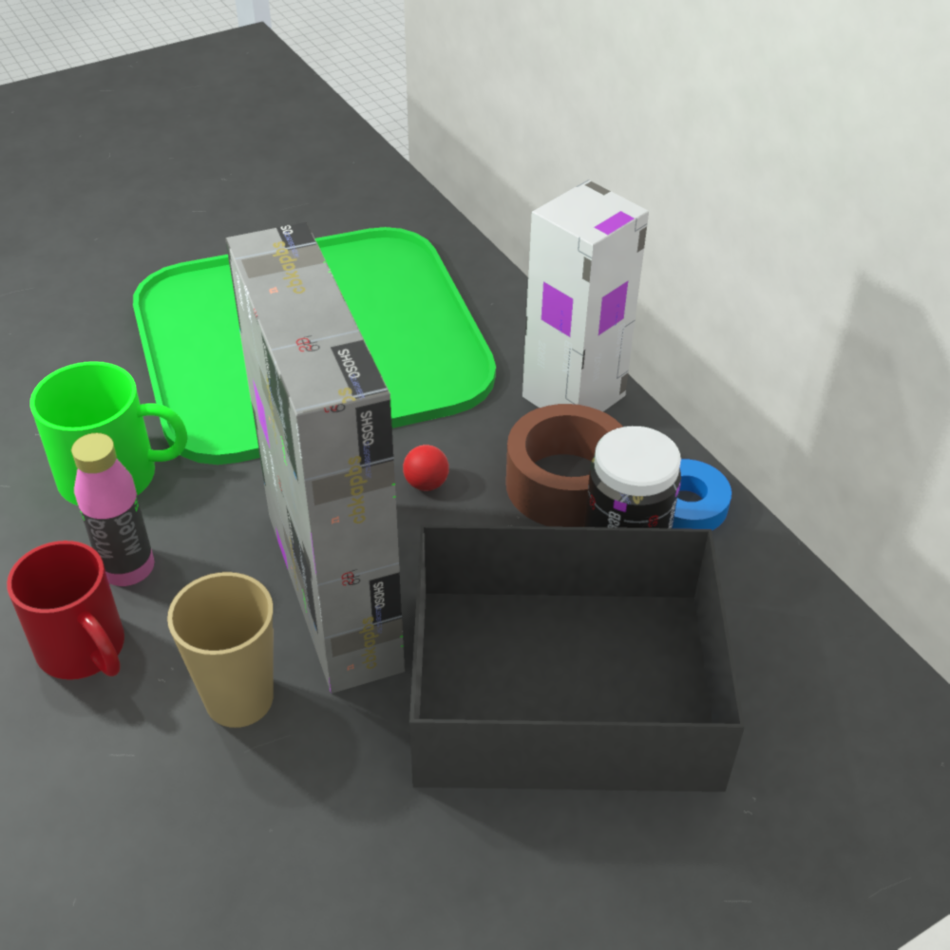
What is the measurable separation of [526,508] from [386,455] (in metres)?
0.296

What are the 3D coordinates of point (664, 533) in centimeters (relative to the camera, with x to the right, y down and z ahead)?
(14.4, 4.5, 94.3)

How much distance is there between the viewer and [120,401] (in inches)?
42.56

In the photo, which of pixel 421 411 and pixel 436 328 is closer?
pixel 421 411

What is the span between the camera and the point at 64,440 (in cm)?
100.7

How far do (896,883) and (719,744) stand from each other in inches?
5.91

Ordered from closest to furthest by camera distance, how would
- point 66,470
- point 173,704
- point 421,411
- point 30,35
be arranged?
1. point 173,704
2. point 66,470
3. point 421,411
4. point 30,35

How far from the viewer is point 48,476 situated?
109.0 cm

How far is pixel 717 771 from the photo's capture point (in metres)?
0.859

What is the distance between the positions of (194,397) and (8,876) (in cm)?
47.9

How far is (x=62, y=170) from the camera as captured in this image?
56.64 inches

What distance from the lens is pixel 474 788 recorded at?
34.54 inches

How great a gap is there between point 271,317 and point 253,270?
54 millimetres

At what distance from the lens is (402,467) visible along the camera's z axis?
1.102m

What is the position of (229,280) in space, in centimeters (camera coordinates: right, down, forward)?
(-25.6, -20.2, 128.8)

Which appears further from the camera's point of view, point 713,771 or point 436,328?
point 436,328

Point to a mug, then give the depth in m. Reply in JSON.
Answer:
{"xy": [75, 624], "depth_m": 0.898}

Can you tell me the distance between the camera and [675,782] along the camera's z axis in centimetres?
86.9
